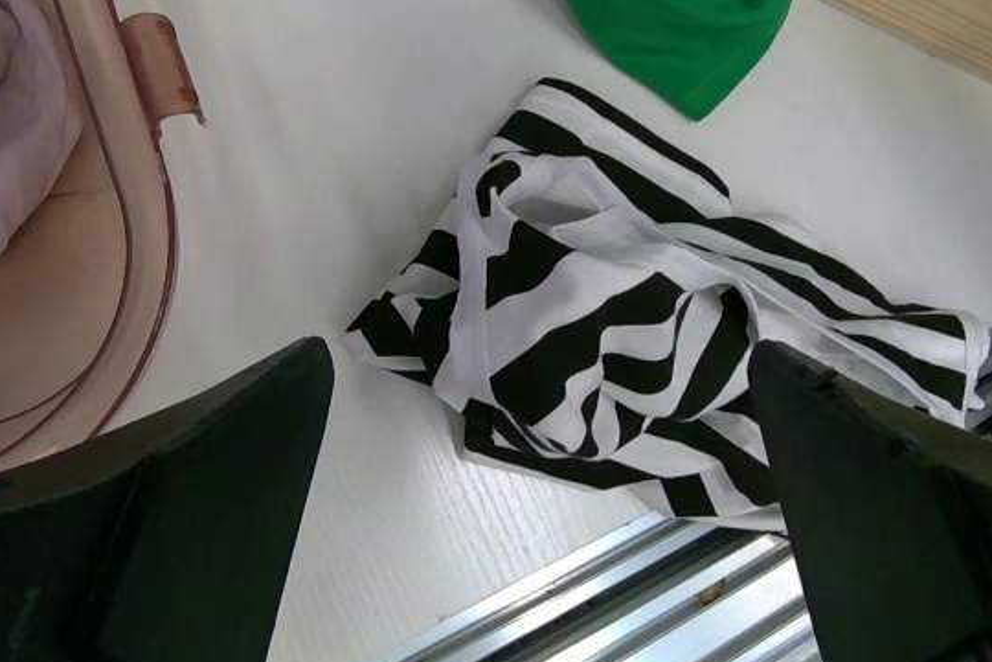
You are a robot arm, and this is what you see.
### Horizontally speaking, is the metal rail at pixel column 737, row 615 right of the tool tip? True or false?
True

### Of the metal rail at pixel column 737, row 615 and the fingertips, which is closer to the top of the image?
The fingertips

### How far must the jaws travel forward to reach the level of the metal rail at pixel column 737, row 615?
2.4 cm

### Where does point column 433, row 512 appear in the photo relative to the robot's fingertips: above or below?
Below

